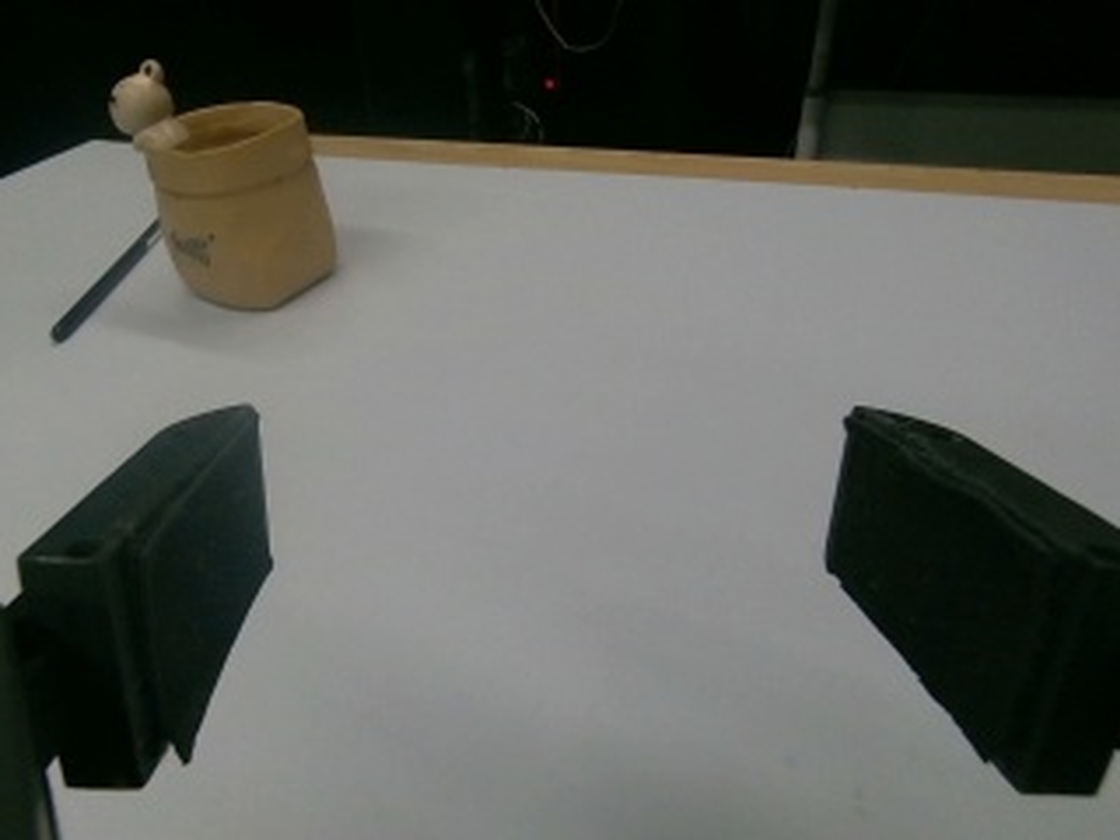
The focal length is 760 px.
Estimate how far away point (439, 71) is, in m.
1.60
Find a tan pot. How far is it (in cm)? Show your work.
Pixel: (243, 204)
Opposite edges: (161, 225), (321, 189)
Span in the image = √((321 − 161)² + (225 − 189)²) = 164 px
Real span ≈ 7.5 cm
Distance from the camera = focal length × real span ÷ span in the image = 760 × 7.5 ÷ 164 = 34.8 cm
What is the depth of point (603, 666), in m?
0.18
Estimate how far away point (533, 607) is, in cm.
20.1
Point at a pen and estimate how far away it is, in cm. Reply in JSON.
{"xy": [78, 313], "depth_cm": 37.5}
